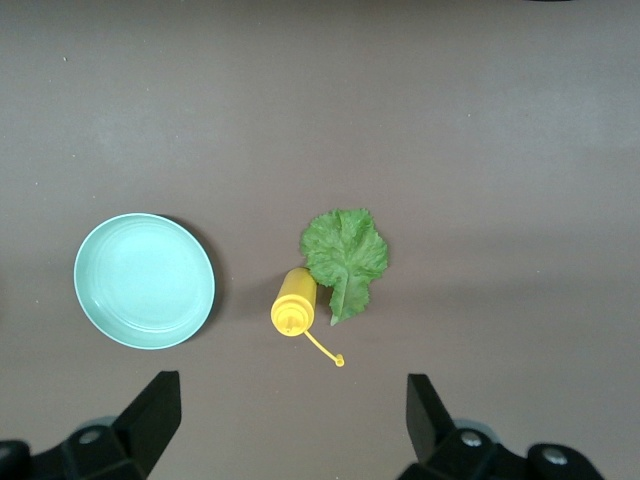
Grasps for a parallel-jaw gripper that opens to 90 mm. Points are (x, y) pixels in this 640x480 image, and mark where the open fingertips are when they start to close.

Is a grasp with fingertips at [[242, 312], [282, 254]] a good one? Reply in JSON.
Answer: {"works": false, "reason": "misses"}

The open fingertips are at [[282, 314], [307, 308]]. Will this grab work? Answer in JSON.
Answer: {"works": false, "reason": "too_narrow"}

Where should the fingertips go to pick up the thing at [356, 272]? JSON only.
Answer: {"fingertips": [[264, 284], [329, 325]]}

